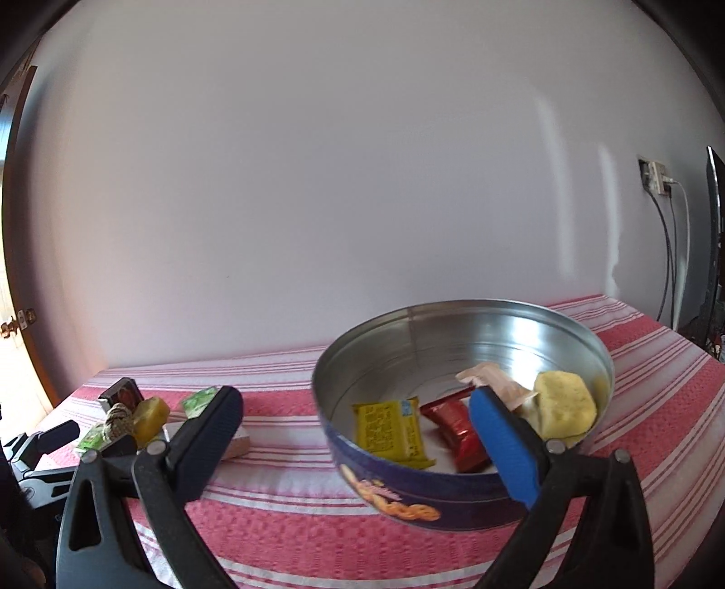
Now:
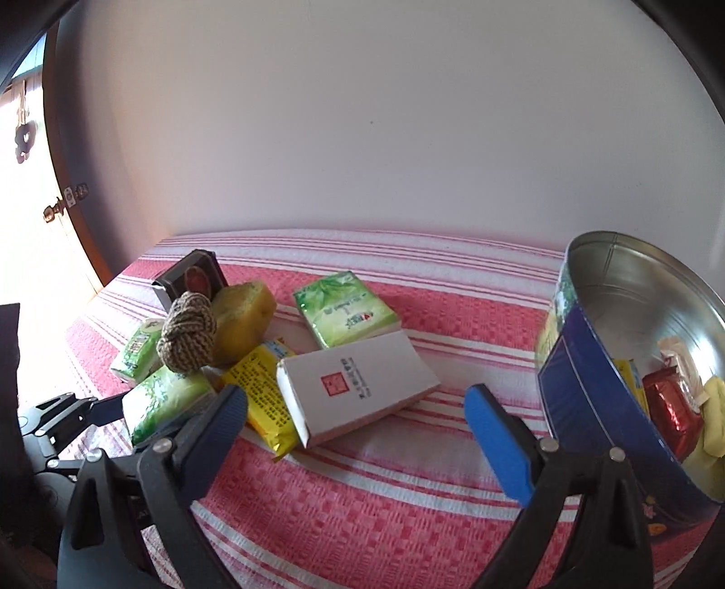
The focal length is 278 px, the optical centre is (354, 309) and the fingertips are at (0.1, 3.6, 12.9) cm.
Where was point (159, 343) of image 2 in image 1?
[104, 435]
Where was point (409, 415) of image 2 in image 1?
[240, 461]
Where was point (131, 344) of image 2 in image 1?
[86, 436]
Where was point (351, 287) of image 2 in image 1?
[212, 394]
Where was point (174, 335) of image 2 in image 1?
[109, 428]
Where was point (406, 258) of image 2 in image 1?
[259, 373]
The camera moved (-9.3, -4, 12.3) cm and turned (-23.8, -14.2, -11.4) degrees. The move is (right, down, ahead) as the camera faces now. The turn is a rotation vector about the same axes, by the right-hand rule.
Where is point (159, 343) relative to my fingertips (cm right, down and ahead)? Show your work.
In image 1: (104, 435)
Lens distortion: too large to triangulate
Depth by eye ≈ 13.9 cm
Right of the camera ≈ -11.9 cm
Down from the camera ≈ 2.1 cm
Offset = (right, down, depth) − fingertips = (-11.9, 2.1, 13.9) − (0.1, 3.6, 12.9) = (-12.0, -1.5, 1.0) cm
Between the fingers? no
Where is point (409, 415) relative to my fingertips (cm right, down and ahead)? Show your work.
In image 1: (240, 461)
Lens distortion: too large to triangulate
Depth by eye ≈ 15.2 cm
Right of the camera ≈ 3.2 cm
Down from the camera ≈ 6.2 cm
Offset = (right, down, depth) − fingertips = (3.2, 6.2, 15.2) − (0.1, 3.6, 12.9) = (3.1, 2.6, 2.3) cm
Between the fingers? no
